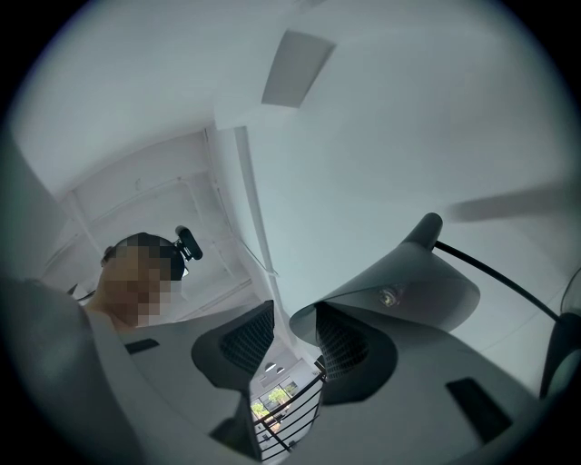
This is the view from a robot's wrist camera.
**Question:** Estimate the distance from the camera to point (x=341, y=182).
**Answer:** 14.3 in

**Question:** Range to point (x=263, y=210)?
**Answer:** 34.3 in

**Question:** I need to know which is nearer the camera, point (x=362, y=233) or point (x=277, y=307).
**Answer:** point (x=362, y=233)

